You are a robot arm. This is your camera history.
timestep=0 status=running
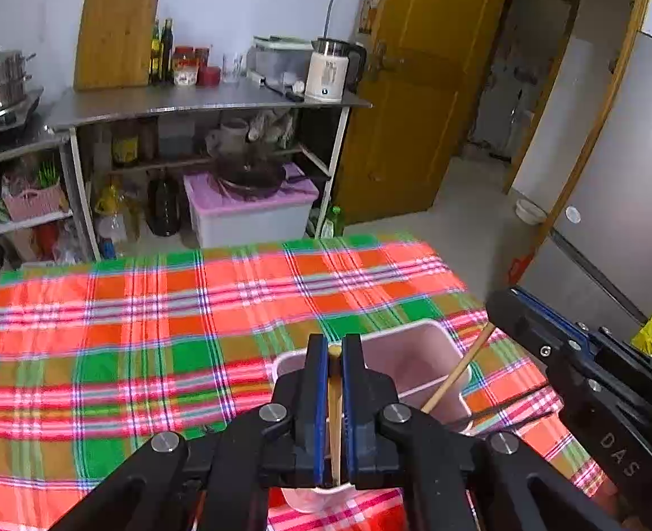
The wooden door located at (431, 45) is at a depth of 4.4 feet.
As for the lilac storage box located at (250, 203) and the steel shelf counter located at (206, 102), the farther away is the lilac storage box.
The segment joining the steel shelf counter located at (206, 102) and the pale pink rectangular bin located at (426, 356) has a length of 3.5 feet.
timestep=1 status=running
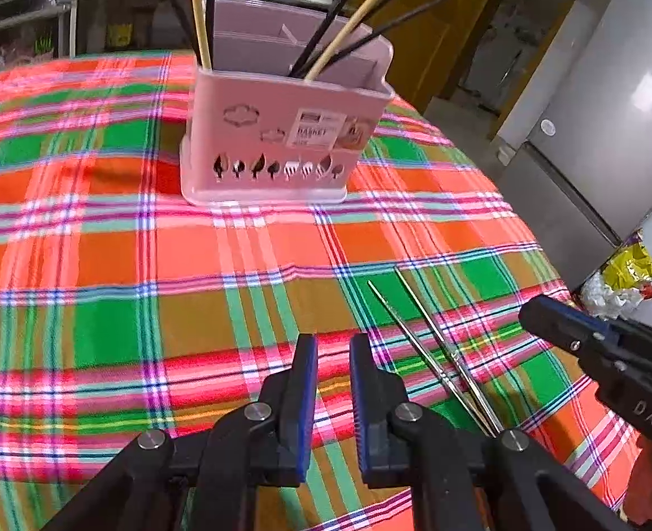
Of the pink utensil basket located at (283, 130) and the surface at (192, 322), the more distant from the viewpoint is the pink utensil basket located at (283, 130).
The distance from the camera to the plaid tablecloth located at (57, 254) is 0.6 feet.
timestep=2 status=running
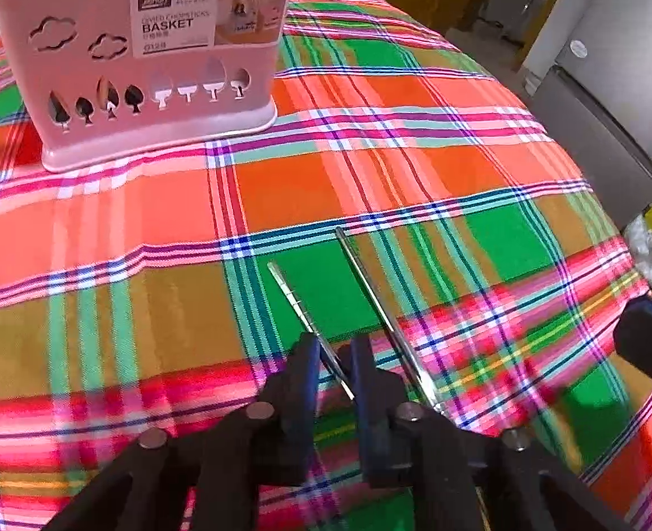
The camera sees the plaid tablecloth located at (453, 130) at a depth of 0.7 feet.
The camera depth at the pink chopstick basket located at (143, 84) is 0.4 feet.
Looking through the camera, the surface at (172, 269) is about 0.4 feet away.
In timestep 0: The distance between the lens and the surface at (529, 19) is 7.6 feet.
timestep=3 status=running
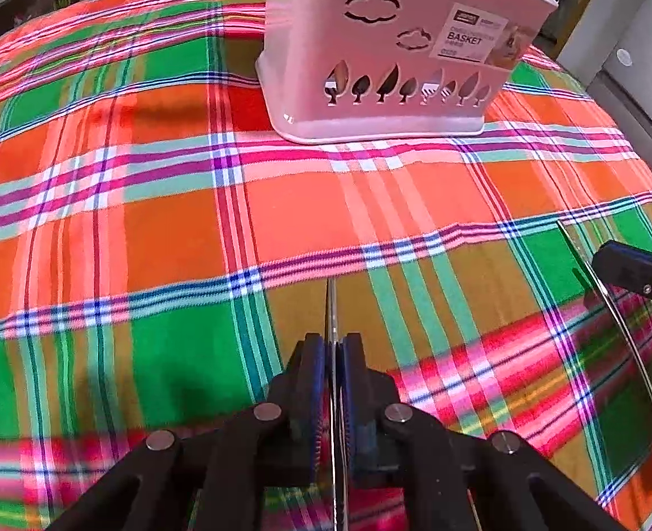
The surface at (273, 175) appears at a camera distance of 0.5 feet.
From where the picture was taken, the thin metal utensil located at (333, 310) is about 0.4 feet away.
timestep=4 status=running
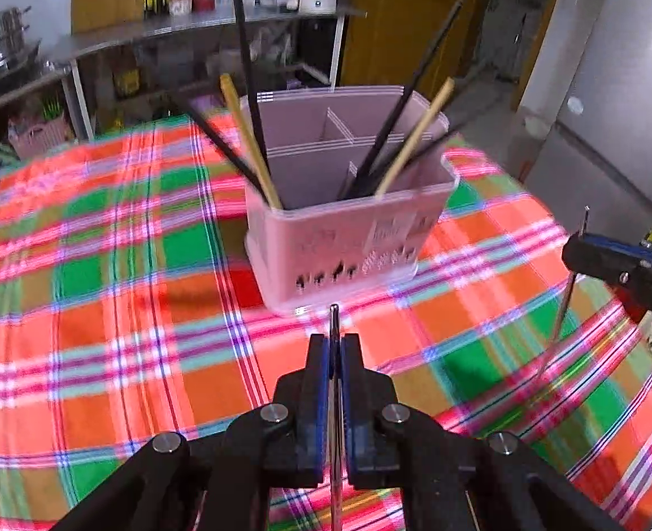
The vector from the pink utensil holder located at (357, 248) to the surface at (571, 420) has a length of 0.8 feet.
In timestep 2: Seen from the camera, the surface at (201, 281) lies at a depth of 0.4 feet.
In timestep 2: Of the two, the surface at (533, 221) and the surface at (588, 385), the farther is the surface at (533, 221).
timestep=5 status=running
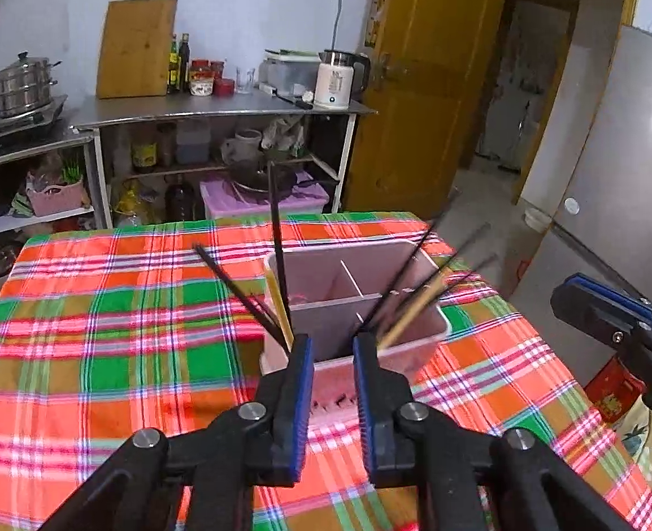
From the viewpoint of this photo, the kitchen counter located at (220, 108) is 3.6 feet away.
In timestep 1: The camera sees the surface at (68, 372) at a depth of 0.5 feet.
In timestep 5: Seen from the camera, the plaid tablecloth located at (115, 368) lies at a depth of 1.0 feet.
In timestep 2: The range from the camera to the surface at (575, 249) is 0.6 feet.
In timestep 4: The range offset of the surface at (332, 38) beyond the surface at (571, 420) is 3.3 feet.
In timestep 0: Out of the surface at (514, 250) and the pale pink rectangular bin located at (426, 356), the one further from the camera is the surface at (514, 250).
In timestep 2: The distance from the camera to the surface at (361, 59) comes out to 0.8 feet.
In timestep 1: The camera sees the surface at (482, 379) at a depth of 0.8 feet.
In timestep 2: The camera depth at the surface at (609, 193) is 2.4 feet.
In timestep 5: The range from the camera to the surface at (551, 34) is 7.4 feet.
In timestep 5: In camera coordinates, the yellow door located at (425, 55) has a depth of 4.7 feet.
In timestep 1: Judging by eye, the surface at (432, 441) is 0.2 feet from the camera.
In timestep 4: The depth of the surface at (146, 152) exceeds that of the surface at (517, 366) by 0.5 feet.
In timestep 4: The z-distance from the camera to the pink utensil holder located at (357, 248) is 0.8 feet.
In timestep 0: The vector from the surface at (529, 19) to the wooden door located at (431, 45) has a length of 7.3 feet.
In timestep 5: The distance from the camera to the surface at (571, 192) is 3.1 feet.
